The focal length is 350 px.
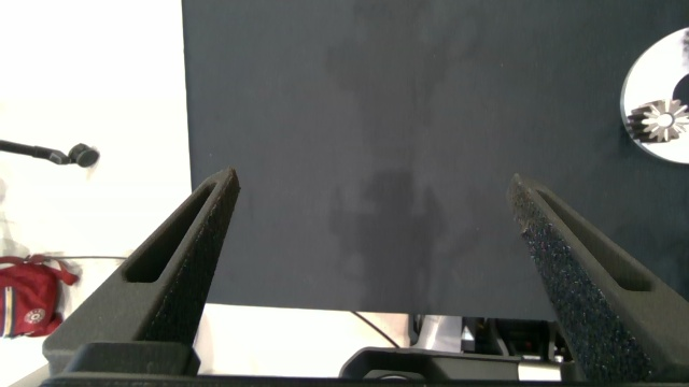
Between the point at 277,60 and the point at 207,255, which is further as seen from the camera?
the point at 277,60

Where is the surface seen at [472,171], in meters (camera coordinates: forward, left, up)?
(0.419, -0.153, 0.026)

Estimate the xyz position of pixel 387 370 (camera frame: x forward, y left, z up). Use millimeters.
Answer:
(437, -54, -223)

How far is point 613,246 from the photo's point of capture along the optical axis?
90mm

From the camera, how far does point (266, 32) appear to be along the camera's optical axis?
17.32 inches

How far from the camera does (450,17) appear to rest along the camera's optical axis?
1.338ft

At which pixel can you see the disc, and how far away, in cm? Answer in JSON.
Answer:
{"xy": [646, 91], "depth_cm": 37.7}

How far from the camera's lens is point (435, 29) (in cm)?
41.1

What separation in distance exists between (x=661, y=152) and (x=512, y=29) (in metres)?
0.21

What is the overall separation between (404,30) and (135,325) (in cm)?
42.8

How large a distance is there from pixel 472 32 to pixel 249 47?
10.77 inches

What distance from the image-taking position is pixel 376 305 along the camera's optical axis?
1.459ft

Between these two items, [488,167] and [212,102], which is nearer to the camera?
[488,167]

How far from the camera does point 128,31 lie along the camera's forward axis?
0.48 meters

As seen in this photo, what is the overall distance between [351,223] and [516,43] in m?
0.29

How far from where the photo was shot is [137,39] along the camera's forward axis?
0.48m

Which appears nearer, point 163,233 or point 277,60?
point 163,233

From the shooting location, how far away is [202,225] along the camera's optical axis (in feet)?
0.30
